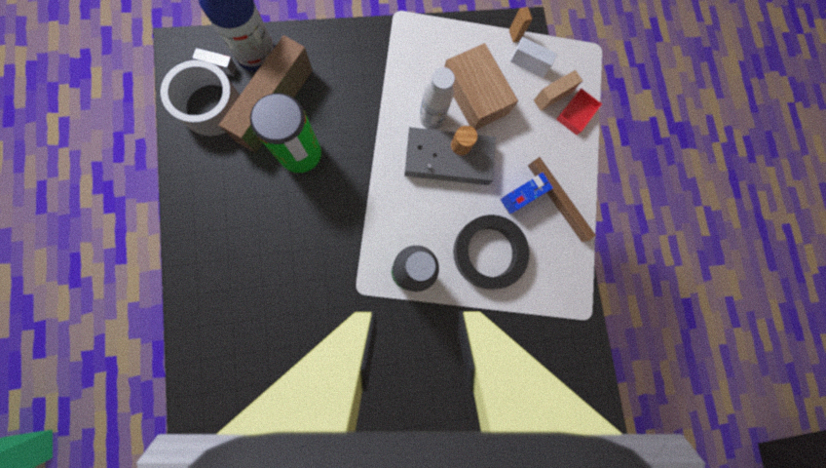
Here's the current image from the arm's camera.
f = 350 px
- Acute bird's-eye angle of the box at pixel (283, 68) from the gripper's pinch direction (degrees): 60 deg
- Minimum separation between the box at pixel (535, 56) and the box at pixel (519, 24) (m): 0.014 meters
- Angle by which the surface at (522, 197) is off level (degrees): 0 deg
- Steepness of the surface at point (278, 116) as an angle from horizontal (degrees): 0 deg
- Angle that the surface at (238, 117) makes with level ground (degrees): 0 deg
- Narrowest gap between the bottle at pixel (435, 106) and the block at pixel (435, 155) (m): 0.012 meters
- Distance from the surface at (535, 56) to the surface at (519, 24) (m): 0.058 meters
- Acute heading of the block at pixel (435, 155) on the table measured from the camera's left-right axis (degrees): 5 deg
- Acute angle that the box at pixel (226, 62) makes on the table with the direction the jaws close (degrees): 13 deg
